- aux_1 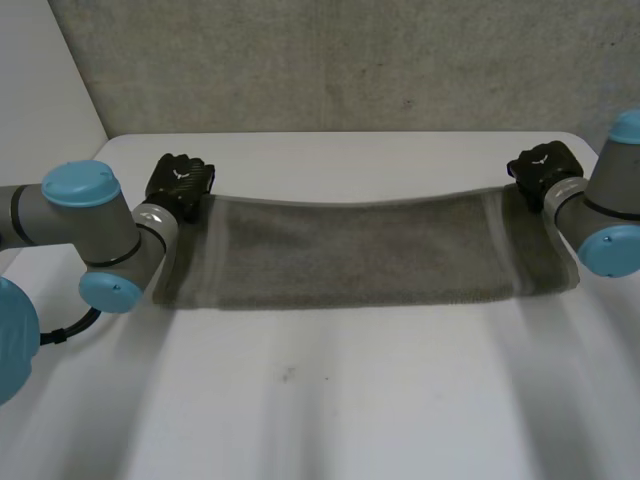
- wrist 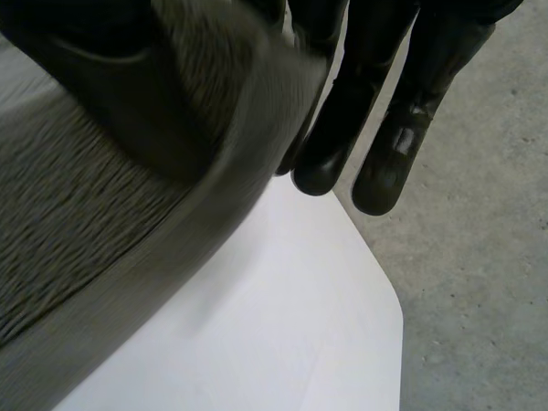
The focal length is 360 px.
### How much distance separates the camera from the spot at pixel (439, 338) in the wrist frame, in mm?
Roughly 546 mm.

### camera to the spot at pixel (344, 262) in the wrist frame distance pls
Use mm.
Approximately 427 mm.

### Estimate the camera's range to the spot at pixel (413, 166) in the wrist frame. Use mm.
The camera is 484 mm from the spot at pixel (413, 166) in the wrist frame.

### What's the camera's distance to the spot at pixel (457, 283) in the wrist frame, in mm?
The camera is 511 mm from the spot at pixel (457, 283) in the wrist frame.

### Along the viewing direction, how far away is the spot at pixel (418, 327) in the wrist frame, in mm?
The camera is 552 mm from the spot at pixel (418, 327) in the wrist frame.

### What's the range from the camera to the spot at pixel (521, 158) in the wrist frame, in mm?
Looks like 437 mm.

